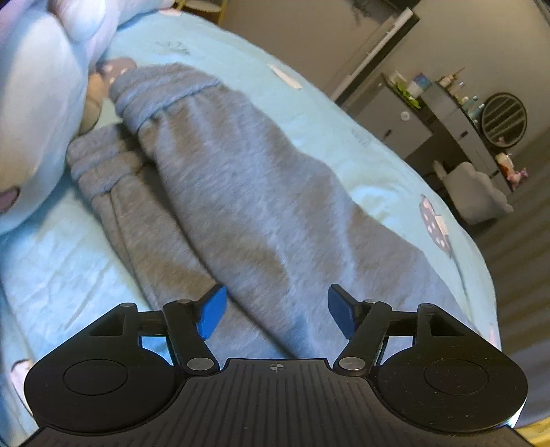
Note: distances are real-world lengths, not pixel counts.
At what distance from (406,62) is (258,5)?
3.450 feet

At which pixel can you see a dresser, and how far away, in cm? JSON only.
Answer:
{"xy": [447, 116], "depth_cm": 108.0}

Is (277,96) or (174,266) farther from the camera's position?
(277,96)

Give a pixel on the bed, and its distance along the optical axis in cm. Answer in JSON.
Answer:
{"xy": [341, 116], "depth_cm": 44.8}

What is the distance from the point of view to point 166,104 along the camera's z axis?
0.513 ft

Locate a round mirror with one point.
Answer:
[503,116]

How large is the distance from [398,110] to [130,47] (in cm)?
132.2

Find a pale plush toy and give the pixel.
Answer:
(37, 113)

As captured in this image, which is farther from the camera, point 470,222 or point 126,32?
point 470,222

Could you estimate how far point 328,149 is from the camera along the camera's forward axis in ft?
1.14

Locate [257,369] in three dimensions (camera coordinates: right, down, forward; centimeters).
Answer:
(-0.4, 3.7, 5.8)

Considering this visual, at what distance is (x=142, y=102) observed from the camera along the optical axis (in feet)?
0.48

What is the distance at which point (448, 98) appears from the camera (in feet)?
3.41

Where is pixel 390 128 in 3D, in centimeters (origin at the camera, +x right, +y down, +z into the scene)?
(64.4, -54.5, 125.6)

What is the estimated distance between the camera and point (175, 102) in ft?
0.53

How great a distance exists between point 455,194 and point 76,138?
154.6 cm

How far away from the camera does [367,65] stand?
1.20 metres

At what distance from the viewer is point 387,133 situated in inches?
50.39

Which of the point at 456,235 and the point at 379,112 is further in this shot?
the point at 379,112

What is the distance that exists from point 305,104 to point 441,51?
1483 millimetres

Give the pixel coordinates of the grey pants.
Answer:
(240, 192)

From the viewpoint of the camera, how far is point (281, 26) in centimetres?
133.3
